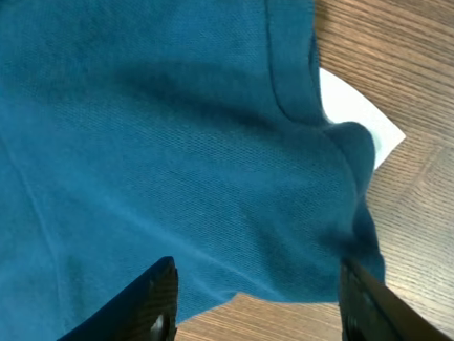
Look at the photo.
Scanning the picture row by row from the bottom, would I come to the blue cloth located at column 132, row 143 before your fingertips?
No.

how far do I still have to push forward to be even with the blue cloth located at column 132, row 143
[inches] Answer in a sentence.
The forward distance from the fingertips along the tool axis to the blue cloth located at column 132, row 143 is 2.7 in.

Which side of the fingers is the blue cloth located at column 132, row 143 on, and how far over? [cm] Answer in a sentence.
The left/right displacement of the blue cloth located at column 132, row 143 relative to the tool tip is 5.7 cm to the left.

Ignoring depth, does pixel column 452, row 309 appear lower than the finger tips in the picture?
Yes.

